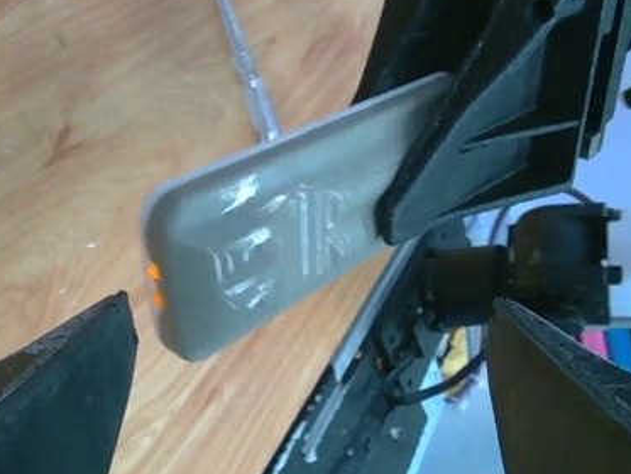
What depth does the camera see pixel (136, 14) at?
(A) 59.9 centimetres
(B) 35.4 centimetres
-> B
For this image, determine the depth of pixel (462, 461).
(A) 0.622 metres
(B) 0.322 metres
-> A
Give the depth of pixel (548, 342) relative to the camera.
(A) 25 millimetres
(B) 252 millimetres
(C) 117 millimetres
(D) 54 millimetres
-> C
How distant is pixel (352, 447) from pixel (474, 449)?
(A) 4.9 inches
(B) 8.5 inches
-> B
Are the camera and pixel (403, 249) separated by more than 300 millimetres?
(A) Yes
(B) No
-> A
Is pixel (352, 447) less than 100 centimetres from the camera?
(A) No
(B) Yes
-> B
